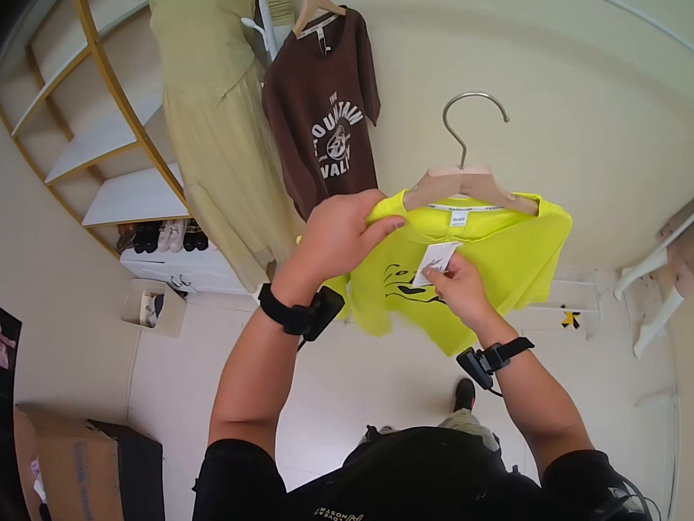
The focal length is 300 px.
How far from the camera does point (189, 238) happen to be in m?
1.390

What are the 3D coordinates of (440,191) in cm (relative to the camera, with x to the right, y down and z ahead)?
(9.2, -7.0, 28.9)

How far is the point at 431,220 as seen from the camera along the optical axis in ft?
1.169

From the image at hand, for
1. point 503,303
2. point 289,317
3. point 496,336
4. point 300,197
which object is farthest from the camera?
point 300,197

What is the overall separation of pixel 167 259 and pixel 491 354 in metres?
1.546

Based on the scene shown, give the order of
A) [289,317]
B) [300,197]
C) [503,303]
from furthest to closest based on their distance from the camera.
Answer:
[300,197], [503,303], [289,317]

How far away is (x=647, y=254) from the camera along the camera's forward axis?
104.3 centimetres

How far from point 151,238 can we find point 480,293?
1.609 metres

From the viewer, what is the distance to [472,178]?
0.875 feet

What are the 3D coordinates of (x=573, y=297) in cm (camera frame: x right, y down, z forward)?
(123.4, 19.9, 132.3)

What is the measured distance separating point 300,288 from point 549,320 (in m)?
1.537

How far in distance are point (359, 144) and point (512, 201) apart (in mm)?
613

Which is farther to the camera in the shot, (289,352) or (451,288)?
(451,288)

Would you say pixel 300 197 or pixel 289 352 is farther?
pixel 300 197

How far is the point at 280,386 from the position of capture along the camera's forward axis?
0.338 m

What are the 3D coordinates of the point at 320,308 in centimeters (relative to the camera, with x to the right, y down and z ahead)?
(-3.3, 5.7, 36.0)

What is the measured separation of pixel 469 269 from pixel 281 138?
1.341 feet

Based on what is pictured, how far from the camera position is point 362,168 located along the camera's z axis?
875 millimetres

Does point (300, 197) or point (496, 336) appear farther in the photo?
point (300, 197)

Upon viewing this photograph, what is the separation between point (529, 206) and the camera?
30.3cm

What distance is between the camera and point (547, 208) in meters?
0.304

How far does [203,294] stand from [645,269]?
2.631 metres

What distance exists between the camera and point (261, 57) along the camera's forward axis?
62.7 cm
